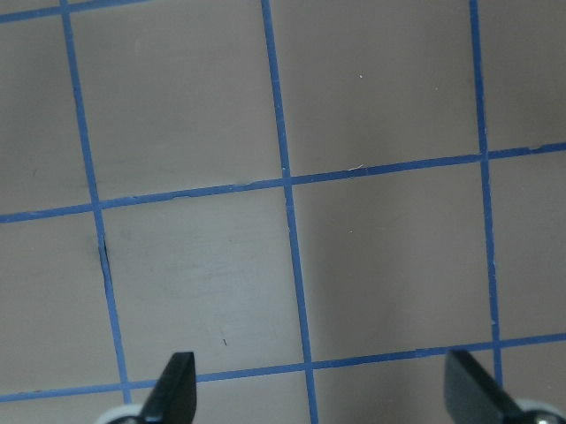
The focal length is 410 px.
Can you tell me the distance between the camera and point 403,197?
0.503 m

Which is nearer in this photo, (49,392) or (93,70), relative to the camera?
(93,70)

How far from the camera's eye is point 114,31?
0.491m

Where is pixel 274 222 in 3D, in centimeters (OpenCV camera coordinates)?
(-1.5, 1.4, 51.0)

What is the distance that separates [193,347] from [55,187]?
0.875ft

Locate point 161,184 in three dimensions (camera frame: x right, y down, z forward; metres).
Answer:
(-0.156, -0.034, 0.508)

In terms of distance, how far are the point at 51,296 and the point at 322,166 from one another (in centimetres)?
38.4

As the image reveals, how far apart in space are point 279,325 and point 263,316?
2.3cm

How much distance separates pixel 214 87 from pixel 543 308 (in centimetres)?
49.4

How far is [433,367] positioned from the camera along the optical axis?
0.523m

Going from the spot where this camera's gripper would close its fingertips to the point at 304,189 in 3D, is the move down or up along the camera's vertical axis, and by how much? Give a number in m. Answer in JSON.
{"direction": "up", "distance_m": 0.085}

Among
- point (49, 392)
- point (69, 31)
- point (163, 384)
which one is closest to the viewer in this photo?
point (163, 384)

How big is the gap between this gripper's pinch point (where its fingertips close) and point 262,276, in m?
0.360

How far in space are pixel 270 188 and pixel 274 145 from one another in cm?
5.3

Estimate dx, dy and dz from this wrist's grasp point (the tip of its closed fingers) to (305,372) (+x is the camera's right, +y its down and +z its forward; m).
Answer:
(0.012, 0.150, 0.367)

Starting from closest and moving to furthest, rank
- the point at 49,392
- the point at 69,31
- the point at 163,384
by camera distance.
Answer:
1. the point at 163,384
2. the point at 69,31
3. the point at 49,392

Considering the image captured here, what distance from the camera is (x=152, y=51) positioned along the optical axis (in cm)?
49.2

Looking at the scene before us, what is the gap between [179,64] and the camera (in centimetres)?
49.3

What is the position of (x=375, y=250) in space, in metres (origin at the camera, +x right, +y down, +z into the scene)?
(0.110, 0.049, 0.510)

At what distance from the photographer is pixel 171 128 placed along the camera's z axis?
501mm

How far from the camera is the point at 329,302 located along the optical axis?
1.700 ft

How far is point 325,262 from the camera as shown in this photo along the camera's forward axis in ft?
1.684

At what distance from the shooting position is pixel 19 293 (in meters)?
0.525

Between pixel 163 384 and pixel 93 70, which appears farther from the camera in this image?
pixel 93 70

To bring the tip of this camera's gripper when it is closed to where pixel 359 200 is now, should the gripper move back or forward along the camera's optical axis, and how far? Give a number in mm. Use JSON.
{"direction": "forward", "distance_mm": 345}

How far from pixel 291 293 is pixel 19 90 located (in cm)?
41.9

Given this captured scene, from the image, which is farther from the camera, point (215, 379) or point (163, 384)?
point (215, 379)
